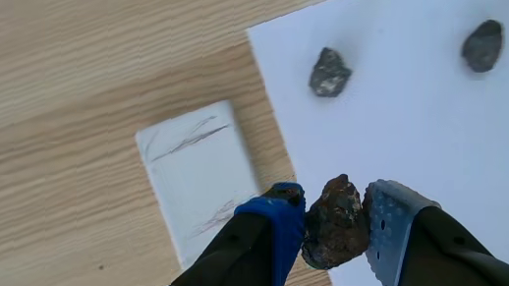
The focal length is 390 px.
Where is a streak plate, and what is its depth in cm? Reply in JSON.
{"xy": [194, 176], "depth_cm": 23.6}
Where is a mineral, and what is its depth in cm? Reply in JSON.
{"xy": [335, 223], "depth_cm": 12.8}
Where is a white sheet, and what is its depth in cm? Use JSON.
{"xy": [454, 132], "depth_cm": 24.6}
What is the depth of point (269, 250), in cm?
11.0
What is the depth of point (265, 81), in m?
0.246
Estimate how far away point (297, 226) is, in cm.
12.7
